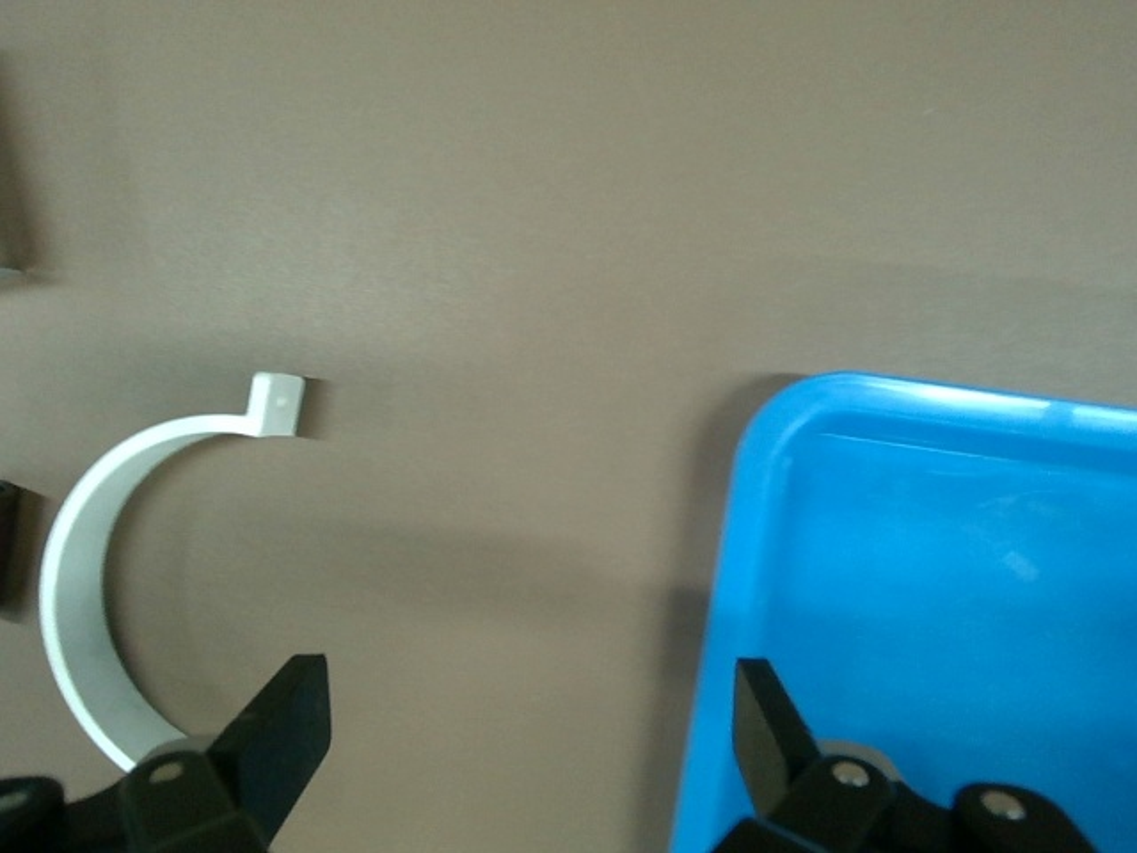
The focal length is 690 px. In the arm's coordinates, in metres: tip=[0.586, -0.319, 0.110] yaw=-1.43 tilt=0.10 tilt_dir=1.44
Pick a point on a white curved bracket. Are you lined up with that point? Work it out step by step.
White curved bracket: at (112, 711)
Going straight down, the gripper lands at: (576, 569)
Offset right in the image ≈ -0.198 m
Offset up in the image ≈ -0.060 m
Image right, in the arm's axes = (cos(yaw), sin(yaw)) = (cos(-1.43), sin(-1.43)) = (0.140, -0.990)
Image up, in the arm's axes = (-sin(yaw), cos(yaw)) = (0.990, 0.140)
Move = offset right × image right + offset up × image up = -0.198 × (0.140, -0.990) + (-0.060) × (0.990, 0.140) = (-0.087, 0.188) m
Target = tip + move = (0.586, -0.319) + (-0.087, 0.188) = (0.499, -0.131) m
Length of the move = √((-0.087)² + 0.188²) = 0.207 m
Lined up (within 0.02 m)? 0.207 ≥ 0.02, so no
